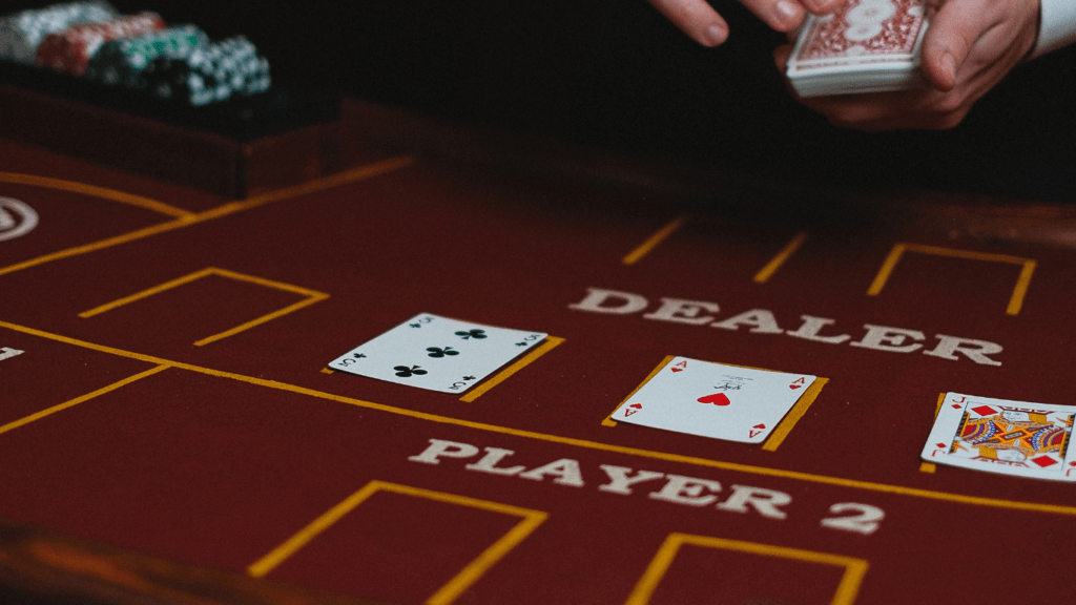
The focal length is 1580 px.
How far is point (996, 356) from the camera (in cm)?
67.2
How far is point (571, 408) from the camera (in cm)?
62.4
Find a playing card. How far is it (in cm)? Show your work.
Pixel: (438, 352)
Edge pixels: (328, 364), (547, 335)
Size in the image = sqrt((547 - 328)^2 + (364 - 335)^2) = 221 px
True size ≈ 9.3 cm
Distance = focal length * true size / size in the image = 1580 * 9.3 / 221 = 66.5 cm
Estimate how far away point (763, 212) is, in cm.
85.9
